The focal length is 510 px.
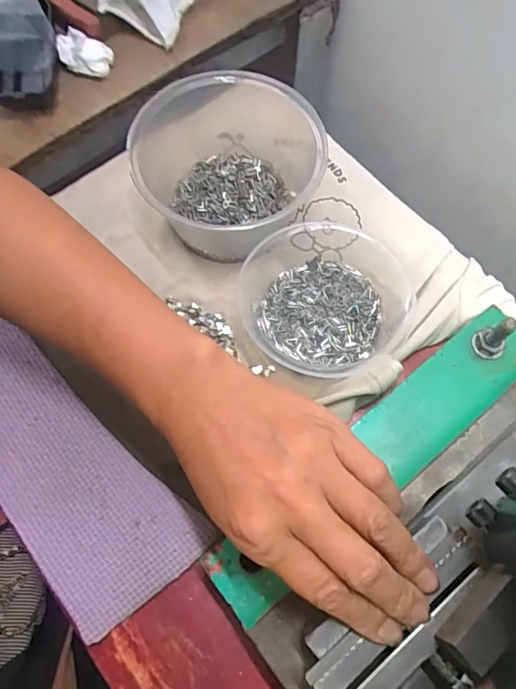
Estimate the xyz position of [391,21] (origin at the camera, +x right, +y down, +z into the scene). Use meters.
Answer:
(0.130, -0.316, 0.496)

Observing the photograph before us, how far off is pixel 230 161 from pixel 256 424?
28.5cm

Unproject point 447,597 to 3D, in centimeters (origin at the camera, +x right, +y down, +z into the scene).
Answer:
(8.7, 11.6, 23.3)

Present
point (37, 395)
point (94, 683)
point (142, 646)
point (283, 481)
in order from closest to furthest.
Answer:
point (283, 481)
point (142, 646)
point (37, 395)
point (94, 683)

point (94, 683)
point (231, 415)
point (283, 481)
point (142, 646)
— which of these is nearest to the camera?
point (283, 481)

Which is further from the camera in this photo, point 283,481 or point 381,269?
point 381,269

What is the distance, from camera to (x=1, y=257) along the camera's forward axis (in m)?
0.260

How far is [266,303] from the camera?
0.379 m

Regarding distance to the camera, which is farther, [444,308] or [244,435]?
[444,308]

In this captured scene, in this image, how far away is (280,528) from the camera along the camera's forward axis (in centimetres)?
20.7

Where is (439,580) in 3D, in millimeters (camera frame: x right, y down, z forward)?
(83, 108, 231)

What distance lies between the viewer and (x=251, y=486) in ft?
0.697

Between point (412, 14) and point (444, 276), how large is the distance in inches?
10.24

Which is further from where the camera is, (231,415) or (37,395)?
(37,395)

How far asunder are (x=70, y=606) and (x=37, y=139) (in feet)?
1.163

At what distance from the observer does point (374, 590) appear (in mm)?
205

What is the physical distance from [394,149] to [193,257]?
33.2 cm

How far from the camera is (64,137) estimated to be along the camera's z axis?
0.416 metres

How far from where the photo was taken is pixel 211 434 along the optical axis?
9.24 inches

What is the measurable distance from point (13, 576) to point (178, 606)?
12.6 cm

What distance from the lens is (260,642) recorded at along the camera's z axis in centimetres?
26.4

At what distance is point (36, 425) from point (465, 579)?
0.290 metres

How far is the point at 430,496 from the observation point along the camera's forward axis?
29.2 centimetres
